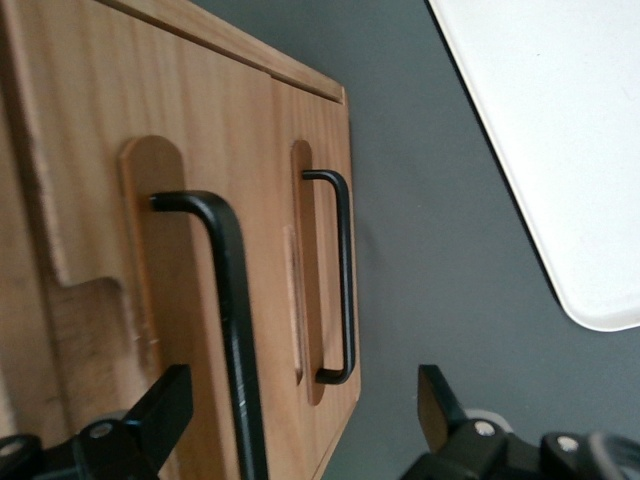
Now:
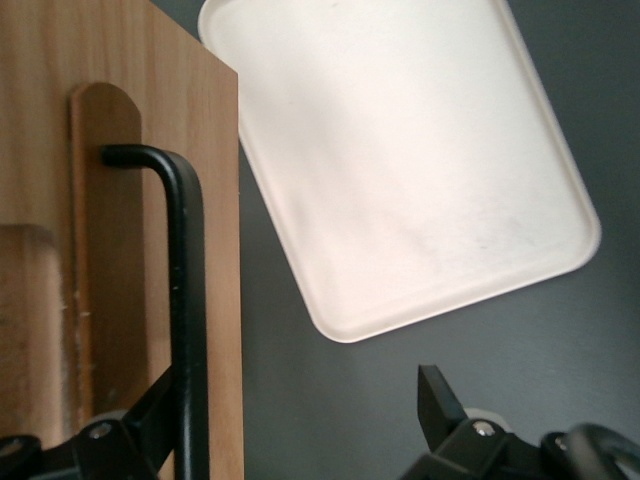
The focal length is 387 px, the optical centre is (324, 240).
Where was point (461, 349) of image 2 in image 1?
out of view
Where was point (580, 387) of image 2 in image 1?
out of view
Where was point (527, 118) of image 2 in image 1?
out of view
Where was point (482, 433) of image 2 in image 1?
on the gripper
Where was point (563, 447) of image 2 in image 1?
on the gripper
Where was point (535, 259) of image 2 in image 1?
out of view
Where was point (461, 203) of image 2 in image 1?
out of view
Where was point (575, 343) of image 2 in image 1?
out of view
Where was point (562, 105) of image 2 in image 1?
out of view
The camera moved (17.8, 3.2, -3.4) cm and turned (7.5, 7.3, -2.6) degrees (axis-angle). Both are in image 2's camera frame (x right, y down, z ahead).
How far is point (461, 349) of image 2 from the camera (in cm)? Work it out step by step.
Same point in image 1: out of view, so can't triangulate
Depth by eye ≈ 37.7 cm
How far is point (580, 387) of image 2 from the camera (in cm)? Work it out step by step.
Same point in image 1: out of view, so can't triangulate
Depth by eye ≈ 35.3 cm
